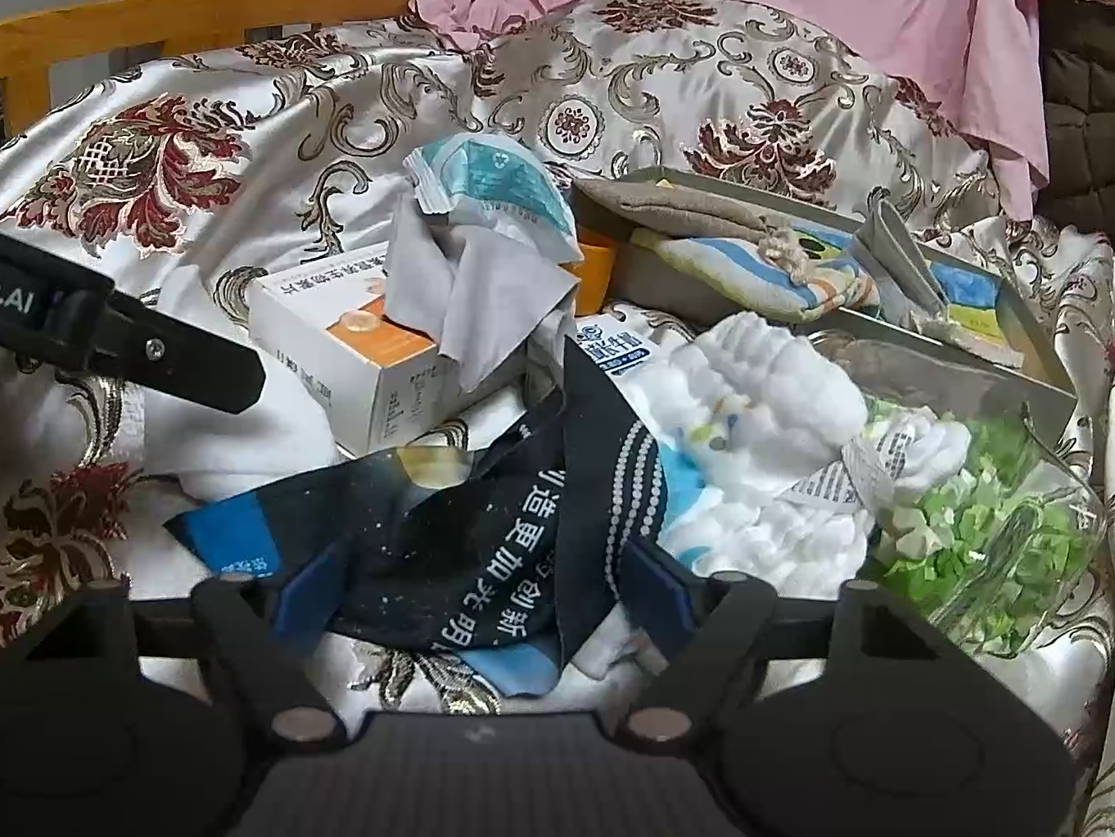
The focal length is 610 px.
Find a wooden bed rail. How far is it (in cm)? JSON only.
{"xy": [227, 15], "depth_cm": 55.7}
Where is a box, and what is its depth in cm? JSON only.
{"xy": [382, 384], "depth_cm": 20.4}
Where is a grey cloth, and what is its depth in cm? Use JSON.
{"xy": [473, 288], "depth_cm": 23.5}
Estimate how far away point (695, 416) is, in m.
0.196
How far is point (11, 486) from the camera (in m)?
0.172
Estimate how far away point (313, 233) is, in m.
0.364
